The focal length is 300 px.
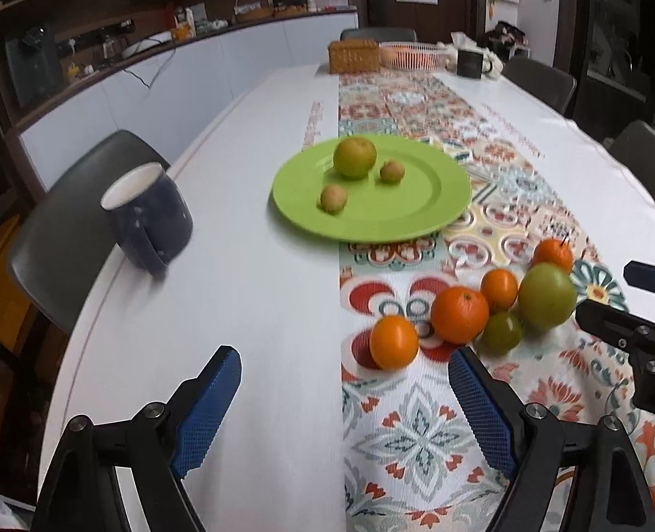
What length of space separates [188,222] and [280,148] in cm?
20.9

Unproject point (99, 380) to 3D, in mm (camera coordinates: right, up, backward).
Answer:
(-211, -102, -200)

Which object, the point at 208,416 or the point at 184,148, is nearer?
the point at 208,416

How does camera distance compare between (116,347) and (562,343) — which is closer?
(562,343)

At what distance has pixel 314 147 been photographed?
1.231ft

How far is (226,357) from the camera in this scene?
0.107m

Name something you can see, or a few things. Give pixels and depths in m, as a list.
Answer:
- big green apple [546, 297]: 0.167 m
- dark blue mug [149, 219]: 0.247 m
- small green fruit [502, 331]: 0.174 m
- yellow-green apple [354, 157]: 0.307 m
- green plate [397, 212]: 0.292 m

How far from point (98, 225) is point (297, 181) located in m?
0.304

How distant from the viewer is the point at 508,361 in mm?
179

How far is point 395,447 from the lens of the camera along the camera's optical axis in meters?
0.154

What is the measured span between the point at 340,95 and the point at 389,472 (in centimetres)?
69.5

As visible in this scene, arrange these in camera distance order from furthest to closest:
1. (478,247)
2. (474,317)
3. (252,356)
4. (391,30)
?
(391,30)
(478,247)
(252,356)
(474,317)

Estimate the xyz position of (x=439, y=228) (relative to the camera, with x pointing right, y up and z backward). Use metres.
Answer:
(0.098, 0.033, -0.249)

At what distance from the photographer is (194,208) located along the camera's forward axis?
353 mm

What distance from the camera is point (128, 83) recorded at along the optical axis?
30.81 inches

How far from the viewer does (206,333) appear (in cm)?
22.7

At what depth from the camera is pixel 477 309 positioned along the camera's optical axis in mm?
178

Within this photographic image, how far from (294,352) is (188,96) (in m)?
1.511
